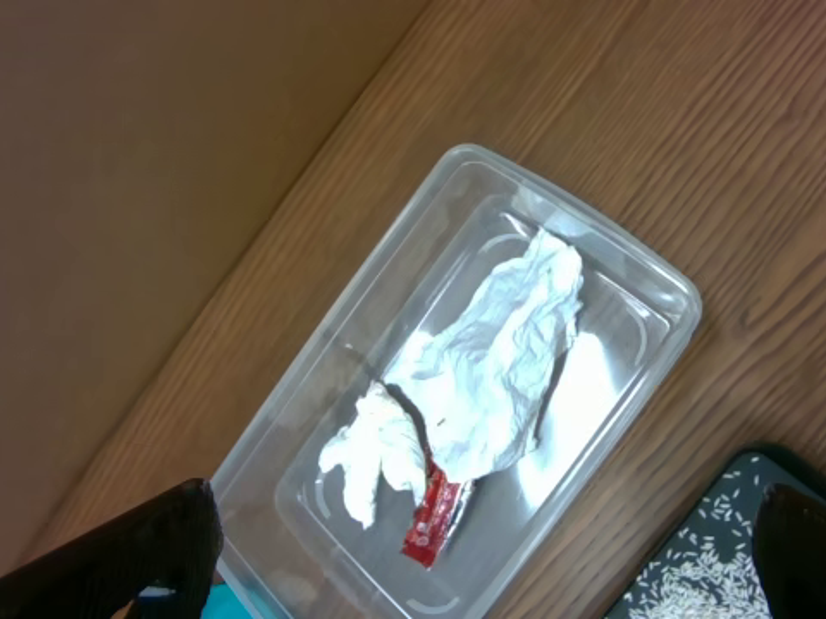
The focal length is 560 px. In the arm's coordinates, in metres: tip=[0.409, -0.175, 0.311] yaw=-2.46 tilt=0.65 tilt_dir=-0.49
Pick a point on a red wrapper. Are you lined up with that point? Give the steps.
Red wrapper: at (434, 520)
Going straight down, the gripper lands at: (609, 427)
Error right in the image ~ -0.118 m
Error up in the image ~ -0.064 m
Image right, in the arm's axes = (cos(yaw), sin(yaw)) = (cos(-2.46), sin(-2.46)) = (-0.777, -0.630)
Image up, in the arm's axes = (-sin(yaw), cos(yaw)) = (0.630, -0.777)
Move = error right * image right + error up * image up = -0.118 * (-0.777, -0.630) + (-0.064) * (0.630, -0.777) = (0.051, 0.124) m
New position = tip + move = (0.409, -0.175) + (0.051, 0.124) = (0.460, -0.051) m
Distance to move = sqrt(0.051**2 + 0.124**2) = 0.134 m
Lined up (within 0.02 m)? 0.134 >= 0.02, so no
